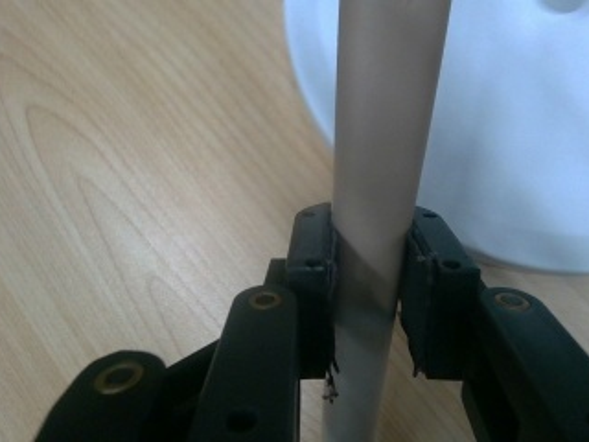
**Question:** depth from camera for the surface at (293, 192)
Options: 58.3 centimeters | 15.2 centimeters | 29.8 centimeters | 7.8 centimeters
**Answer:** 15.2 centimeters

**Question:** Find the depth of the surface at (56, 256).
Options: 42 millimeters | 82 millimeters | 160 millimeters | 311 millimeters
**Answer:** 160 millimeters

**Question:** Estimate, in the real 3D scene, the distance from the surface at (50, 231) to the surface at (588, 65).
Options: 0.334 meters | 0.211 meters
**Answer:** 0.211 meters

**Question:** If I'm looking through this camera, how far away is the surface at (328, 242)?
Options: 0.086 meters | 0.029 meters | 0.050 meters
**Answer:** 0.086 meters

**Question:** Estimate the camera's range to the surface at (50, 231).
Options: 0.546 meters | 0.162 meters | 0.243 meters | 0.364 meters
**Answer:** 0.162 meters

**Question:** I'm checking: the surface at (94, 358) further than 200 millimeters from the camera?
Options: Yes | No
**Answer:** No

